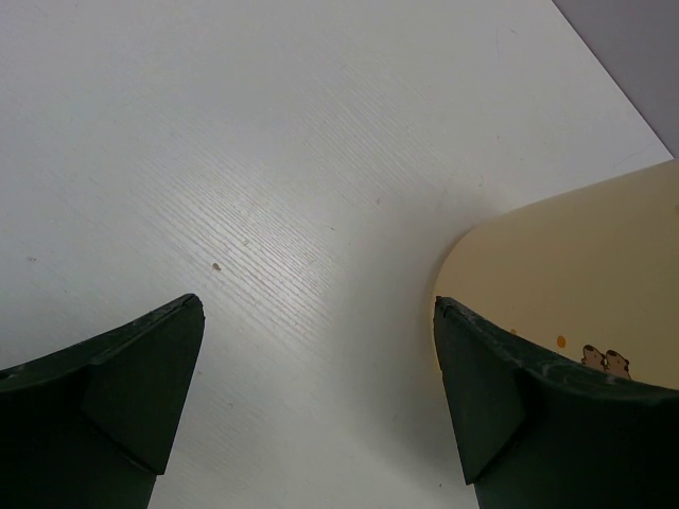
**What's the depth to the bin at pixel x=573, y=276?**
About 23.4 centimetres

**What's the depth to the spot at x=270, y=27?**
About 35.1 centimetres

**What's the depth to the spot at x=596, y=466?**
About 6.1 centimetres

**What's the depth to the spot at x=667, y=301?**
About 18.2 centimetres

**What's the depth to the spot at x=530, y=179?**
About 44.4 centimetres

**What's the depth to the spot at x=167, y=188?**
About 30.9 centimetres

